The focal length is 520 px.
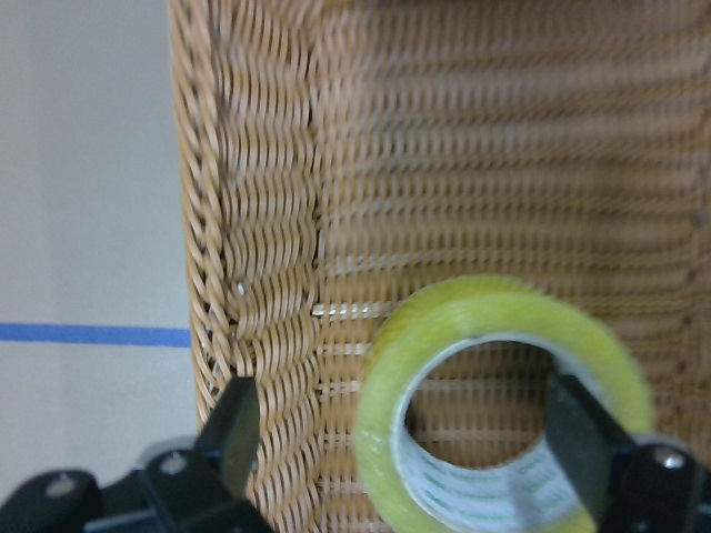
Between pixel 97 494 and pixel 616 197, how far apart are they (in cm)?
22.6

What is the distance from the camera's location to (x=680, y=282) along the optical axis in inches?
9.29

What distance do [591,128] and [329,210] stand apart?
123 millimetres

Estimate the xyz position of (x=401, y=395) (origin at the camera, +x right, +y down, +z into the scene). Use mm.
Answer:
(14, 50, 198)

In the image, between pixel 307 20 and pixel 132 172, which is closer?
pixel 307 20

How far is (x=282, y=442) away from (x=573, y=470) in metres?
0.14

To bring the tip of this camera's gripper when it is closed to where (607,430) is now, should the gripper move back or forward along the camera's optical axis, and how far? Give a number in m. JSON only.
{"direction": "back", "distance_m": 0.046}

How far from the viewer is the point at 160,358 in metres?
0.27

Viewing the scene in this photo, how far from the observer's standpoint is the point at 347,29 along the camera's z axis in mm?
233

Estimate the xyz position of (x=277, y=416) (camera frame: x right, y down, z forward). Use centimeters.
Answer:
(-3.9, 6.8, 23.3)

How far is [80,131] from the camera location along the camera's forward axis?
0.26 m

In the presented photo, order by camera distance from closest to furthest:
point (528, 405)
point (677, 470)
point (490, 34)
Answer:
1. point (677, 470)
2. point (490, 34)
3. point (528, 405)

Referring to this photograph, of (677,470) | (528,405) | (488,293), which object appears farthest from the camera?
(528,405)

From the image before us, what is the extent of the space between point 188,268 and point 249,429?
0.09 meters

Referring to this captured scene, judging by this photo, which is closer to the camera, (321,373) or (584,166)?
(584,166)

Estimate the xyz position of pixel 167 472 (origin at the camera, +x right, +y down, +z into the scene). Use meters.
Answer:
(-0.037, 0.039, 0.098)

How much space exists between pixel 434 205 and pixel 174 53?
12.5 cm

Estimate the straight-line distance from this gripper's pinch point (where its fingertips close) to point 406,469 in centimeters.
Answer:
6.0

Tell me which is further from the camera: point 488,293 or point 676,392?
point 676,392

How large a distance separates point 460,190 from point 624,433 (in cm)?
14.7

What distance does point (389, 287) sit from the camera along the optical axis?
0.811 feet

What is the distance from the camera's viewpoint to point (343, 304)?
0.820ft

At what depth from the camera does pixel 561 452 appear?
0.447ft

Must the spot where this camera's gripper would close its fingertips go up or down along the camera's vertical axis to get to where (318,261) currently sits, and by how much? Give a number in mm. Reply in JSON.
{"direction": "up", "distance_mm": 40}

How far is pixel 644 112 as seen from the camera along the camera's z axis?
0.23 metres

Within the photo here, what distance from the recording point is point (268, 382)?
0.23 metres

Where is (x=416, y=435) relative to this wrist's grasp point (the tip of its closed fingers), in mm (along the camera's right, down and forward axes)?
(14, 46, 97)
